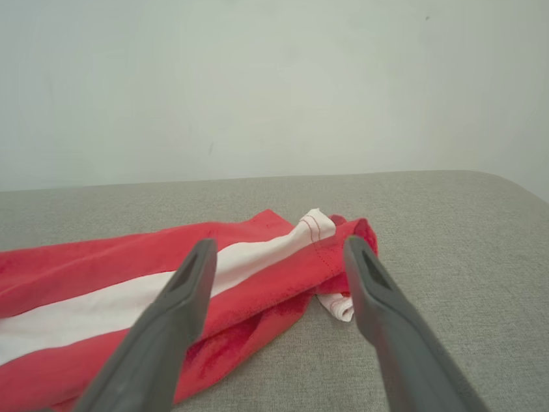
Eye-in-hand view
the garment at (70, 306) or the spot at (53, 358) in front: The spot at (53, 358).
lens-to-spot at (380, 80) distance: 595 mm.
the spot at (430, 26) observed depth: 554 mm.
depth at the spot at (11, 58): 609 mm.
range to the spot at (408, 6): 545 mm.
